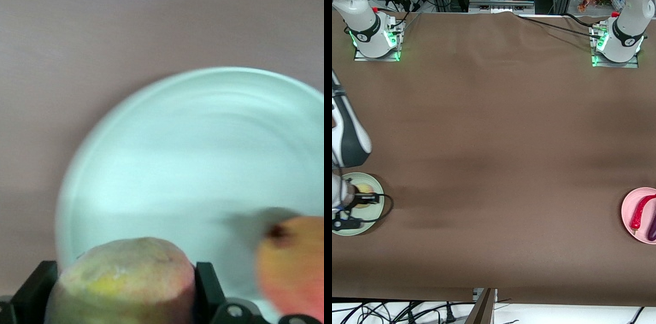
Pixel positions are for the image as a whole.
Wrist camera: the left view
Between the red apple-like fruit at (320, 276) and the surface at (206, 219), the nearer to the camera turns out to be the red apple-like fruit at (320, 276).
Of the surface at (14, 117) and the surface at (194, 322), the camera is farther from the surface at (14, 117).
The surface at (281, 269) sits 22.4 centimeters from the camera.
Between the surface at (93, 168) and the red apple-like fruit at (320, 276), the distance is 16.5 centimeters.
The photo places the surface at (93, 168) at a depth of 23.4 centimeters.
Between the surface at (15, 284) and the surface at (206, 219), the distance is 15.9 centimeters.
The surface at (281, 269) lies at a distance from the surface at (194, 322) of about 11.8 centimeters.
